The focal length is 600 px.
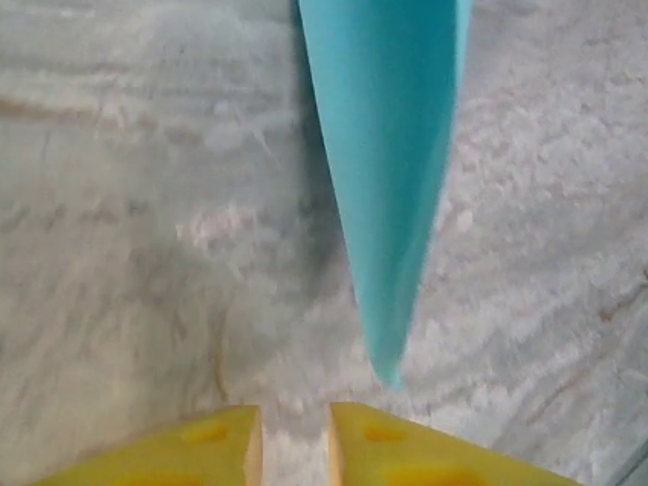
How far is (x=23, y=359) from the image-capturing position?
0.236ft

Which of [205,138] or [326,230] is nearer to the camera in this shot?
[205,138]

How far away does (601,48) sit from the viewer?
139 millimetres

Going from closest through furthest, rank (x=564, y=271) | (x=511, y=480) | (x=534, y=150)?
(x=511, y=480), (x=534, y=150), (x=564, y=271)

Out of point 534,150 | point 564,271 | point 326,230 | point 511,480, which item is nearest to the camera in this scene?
point 511,480

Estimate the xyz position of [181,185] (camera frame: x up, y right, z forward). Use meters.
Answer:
(0.008, -0.019, 0.079)

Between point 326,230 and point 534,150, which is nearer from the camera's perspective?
point 326,230

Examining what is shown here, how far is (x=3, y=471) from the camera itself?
75 millimetres

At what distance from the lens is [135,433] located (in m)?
0.087

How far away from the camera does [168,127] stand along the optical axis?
0.246ft

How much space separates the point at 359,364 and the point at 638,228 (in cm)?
11.3

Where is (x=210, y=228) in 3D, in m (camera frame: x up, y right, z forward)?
(0.002, -0.016, 0.084)

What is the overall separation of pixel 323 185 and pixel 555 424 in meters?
0.133

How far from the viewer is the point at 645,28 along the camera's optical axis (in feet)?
0.492

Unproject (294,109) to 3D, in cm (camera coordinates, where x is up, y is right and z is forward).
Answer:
(2.0, -0.4, 8.7)

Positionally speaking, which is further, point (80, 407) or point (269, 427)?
point (269, 427)

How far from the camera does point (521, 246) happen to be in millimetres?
143

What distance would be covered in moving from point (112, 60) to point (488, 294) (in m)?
0.100

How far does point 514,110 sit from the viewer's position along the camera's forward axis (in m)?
0.124

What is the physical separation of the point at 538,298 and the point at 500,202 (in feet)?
0.125

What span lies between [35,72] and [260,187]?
0.035 meters

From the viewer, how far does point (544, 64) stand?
126 mm

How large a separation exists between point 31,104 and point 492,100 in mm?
86
